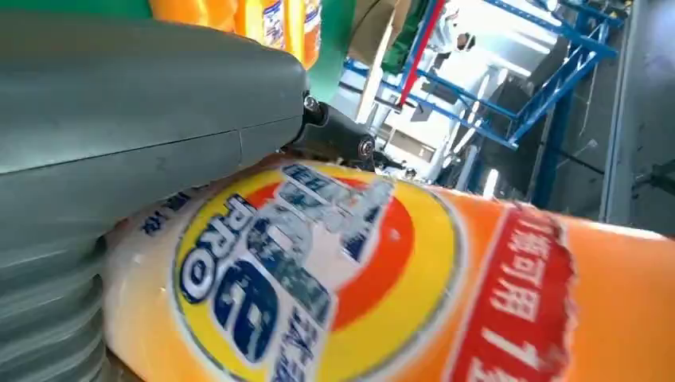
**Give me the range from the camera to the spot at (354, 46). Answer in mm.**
889

